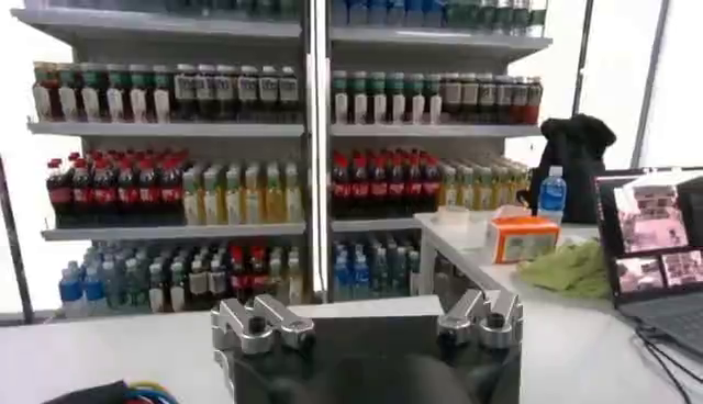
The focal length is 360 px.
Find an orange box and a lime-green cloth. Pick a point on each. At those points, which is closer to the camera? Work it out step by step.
Orange box: pixel (523, 236), depth ≈ 83.0 cm
Lime-green cloth: pixel (567, 271), depth ≈ 69.6 cm
Compare the depths: 69.6 < 83.0
Closer: lime-green cloth
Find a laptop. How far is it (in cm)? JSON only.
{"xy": [650, 200], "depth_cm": 68.0}
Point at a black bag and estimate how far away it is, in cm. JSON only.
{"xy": [579, 136], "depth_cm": 123.5}
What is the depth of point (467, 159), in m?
1.732
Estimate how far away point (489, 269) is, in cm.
81.3
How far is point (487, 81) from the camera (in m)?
1.421
